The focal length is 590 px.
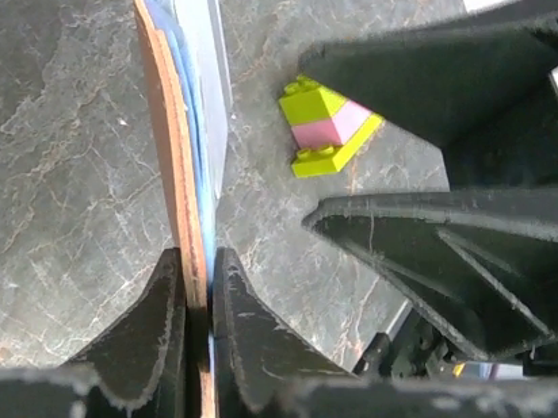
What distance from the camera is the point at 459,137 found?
0.804 ft

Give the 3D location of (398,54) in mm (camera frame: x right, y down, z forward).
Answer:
(41, -54, 210)

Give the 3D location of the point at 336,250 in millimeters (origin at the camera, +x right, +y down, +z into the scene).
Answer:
(37, 28, 403)

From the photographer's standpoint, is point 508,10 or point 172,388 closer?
point 172,388

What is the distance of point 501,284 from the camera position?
183 millimetres

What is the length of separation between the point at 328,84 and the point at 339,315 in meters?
0.216

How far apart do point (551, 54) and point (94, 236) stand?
7.63 inches

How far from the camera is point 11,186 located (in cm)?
22.7

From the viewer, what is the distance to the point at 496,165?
230mm

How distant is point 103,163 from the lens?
0.263m

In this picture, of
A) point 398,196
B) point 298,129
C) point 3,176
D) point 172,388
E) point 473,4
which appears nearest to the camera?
point 172,388

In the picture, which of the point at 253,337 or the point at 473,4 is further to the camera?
the point at 473,4

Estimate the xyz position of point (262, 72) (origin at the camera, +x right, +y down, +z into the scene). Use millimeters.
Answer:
(-11, -84, 357)

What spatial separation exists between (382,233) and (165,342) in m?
0.096

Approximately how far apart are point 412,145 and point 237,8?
0.217 m

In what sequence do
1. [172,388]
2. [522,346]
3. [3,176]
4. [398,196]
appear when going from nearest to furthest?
[172,388]
[398,196]
[522,346]
[3,176]

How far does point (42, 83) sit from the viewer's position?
24.1 centimetres

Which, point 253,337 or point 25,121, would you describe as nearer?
point 253,337

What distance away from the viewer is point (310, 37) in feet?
1.312

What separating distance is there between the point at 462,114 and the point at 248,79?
14.9 centimetres

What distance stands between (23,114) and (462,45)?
0.172 meters

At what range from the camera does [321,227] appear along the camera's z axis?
6.71 inches

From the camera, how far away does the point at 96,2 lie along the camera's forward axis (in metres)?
0.265
